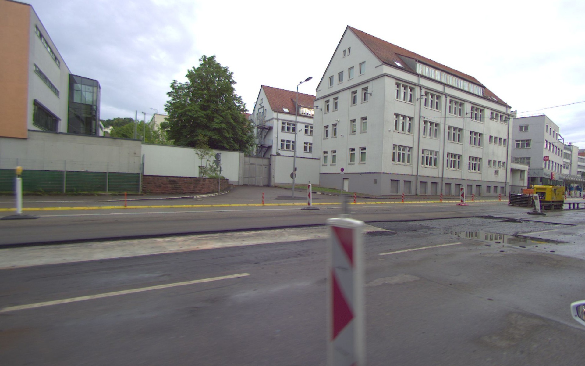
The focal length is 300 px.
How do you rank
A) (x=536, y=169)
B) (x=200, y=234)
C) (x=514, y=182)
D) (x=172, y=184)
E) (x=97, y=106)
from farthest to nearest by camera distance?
(x=536, y=169), (x=514, y=182), (x=97, y=106), (x=172, y=184), (x=200, y=234)

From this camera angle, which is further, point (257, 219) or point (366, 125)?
point (366, 125)

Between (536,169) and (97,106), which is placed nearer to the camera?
(97,106)

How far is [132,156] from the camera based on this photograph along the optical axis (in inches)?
1078

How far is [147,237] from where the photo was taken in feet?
24.2

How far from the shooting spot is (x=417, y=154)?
39.6 m

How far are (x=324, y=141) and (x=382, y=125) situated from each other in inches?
437

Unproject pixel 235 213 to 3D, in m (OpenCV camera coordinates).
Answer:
(-2.24, 1.04, 11.27)

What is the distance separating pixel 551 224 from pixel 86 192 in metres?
26.6

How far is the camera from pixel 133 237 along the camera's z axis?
7.53m

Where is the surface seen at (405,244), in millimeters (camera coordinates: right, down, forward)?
(2655, 1348, 7168)

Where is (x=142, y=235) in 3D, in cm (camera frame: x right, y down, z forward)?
(-383, 121, 757)

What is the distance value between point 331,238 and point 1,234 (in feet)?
25.6

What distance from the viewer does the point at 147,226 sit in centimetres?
837

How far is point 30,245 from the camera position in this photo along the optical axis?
6376mm

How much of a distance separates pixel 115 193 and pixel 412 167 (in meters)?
33.5

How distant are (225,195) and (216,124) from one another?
47.1ft

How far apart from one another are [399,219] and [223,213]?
278 inches

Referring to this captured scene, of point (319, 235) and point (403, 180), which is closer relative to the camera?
point (319, 235)

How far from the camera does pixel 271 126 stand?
6301 cm

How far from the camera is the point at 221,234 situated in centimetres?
821

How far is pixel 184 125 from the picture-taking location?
39556mm

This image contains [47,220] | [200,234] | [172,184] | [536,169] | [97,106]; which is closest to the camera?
[200,234]
